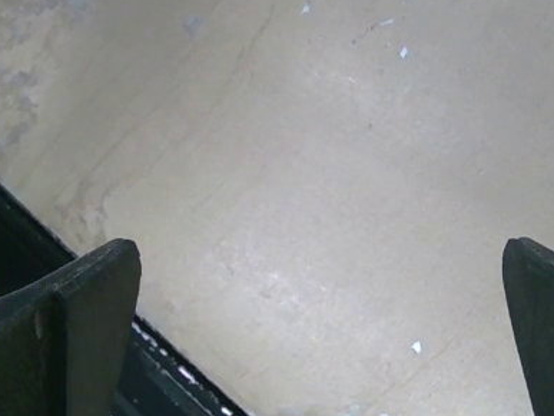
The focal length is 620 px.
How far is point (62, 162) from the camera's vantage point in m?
0.464

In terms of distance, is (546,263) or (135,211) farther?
(135,211)

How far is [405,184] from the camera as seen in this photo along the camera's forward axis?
345 millimetres

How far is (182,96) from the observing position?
419 millimetres

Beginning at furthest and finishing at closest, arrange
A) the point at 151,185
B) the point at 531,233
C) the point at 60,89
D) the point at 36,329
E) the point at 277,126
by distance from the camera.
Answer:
1. the point at 60,89
2. the point at 151,185
3. the point at 277,126
4. the point at 531,233
5. the point at 36,329

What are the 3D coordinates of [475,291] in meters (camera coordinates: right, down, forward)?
(0.106, 0.044, 0.324)

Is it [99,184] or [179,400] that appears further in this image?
[99,184]

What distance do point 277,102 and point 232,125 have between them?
0.111 ft

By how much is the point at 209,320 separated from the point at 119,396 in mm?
84

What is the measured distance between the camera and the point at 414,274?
0.339m

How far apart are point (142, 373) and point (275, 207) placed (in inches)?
5.56

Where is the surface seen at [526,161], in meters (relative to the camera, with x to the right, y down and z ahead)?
(0.131, -0.024, 0.316)

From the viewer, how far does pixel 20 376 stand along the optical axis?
96mm

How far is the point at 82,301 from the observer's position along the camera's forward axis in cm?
11.9

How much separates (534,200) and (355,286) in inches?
4.30

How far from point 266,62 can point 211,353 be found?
0.185 metres

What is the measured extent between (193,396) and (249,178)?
0.140 metres

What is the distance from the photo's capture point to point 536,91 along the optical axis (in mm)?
316

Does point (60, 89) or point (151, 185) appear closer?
point (151, 185)

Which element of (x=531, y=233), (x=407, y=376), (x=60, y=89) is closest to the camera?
(x=531, y=233)

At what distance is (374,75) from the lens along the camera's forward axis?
0.358 meters

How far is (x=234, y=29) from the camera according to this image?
404 millimetres

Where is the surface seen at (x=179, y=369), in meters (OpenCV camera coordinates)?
(-0.061, 0.102, 0.403)
